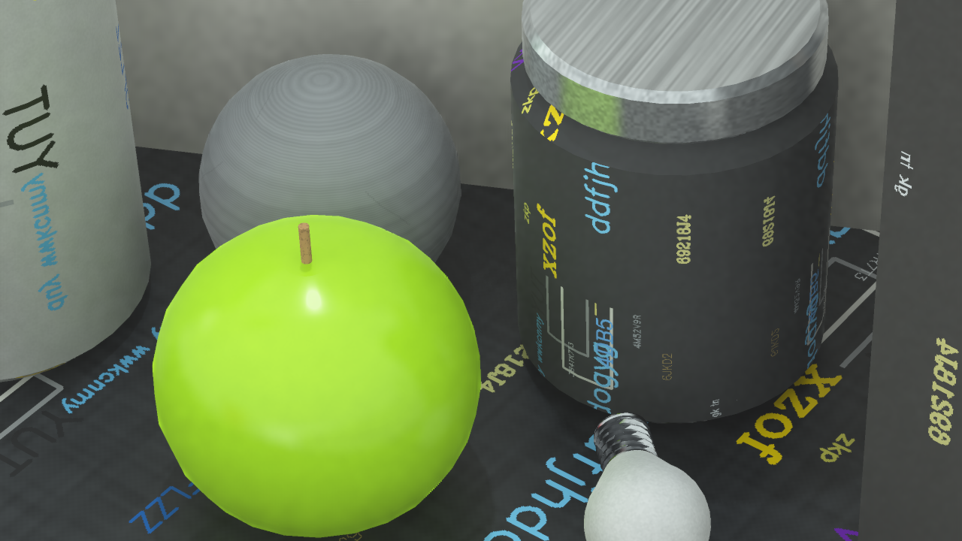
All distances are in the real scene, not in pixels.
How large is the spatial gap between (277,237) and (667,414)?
0.358 feet

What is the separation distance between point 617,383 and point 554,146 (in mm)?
68

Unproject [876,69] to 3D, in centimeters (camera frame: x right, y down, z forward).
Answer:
(10.1, -5.1, 75.3)

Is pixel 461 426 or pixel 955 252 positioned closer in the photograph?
pixel 955 252

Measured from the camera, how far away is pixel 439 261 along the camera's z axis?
2.567 feet

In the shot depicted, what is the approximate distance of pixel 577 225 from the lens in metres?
0.694

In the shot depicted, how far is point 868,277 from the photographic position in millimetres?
772

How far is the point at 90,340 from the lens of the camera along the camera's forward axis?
75.0 cm

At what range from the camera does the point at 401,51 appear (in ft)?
2.567

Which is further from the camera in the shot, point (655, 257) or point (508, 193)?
point (508, 193)

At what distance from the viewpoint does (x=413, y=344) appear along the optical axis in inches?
26.30

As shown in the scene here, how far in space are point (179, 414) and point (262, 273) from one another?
0.037 m

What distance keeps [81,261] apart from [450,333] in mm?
109

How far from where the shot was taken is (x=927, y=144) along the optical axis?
1.997 feet

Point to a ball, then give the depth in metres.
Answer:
(331, 152), 0.722 metres

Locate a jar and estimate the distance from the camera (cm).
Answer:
[673, 199], 67.8 cm

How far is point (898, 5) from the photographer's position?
59.4 centimetres

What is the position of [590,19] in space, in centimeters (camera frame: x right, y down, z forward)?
(2.5, -5.8, 68.7)

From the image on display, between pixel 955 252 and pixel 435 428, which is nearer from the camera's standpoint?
pixel 955 252
